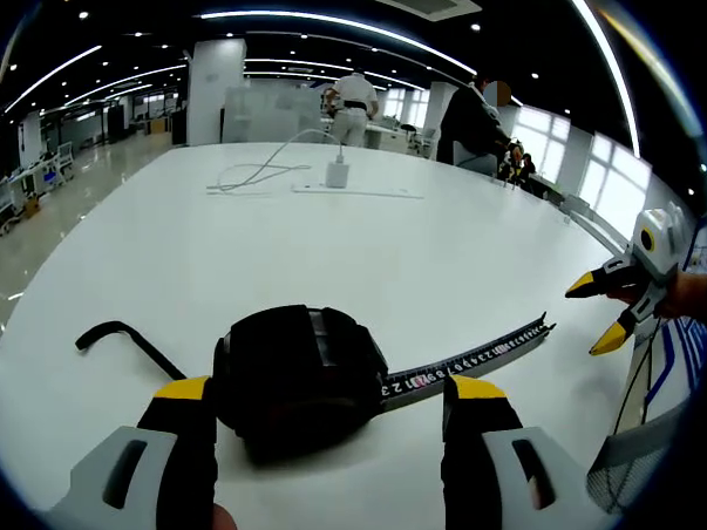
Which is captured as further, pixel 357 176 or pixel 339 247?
pixel 357 176

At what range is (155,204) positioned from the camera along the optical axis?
327 mm

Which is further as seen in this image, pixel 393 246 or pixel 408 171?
pixel 408 171

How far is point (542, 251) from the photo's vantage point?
474mm

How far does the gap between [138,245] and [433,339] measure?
0.36 meters

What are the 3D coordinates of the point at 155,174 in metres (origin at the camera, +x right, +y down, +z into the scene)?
(-0.510, -0.240, 0.461)

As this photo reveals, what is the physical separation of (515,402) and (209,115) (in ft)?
14.67

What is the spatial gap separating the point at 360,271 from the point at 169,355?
0.686 feet

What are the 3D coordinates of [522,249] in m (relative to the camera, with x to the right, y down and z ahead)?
(0.368, -0.035, 0.450)

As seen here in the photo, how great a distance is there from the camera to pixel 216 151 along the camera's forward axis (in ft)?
2.25

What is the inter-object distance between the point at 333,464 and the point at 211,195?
1.448 ft

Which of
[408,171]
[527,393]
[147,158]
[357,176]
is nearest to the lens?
[527,393]

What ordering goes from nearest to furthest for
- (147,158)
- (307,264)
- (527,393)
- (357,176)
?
(527,393), (307,264), (357,176), (147,158)

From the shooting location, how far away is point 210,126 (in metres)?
3.07

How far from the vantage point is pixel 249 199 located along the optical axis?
1.271 feet

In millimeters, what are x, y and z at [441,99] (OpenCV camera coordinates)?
(2172, -3973, 4739)

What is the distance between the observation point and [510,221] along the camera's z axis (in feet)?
1.99

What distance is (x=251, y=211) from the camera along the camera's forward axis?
1.153 feet

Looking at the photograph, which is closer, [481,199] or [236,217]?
[236,217]

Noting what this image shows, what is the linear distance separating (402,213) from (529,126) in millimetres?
6289

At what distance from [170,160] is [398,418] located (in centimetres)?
86.6

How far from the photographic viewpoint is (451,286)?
0.28 metres

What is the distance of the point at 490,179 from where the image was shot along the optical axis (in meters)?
1.20
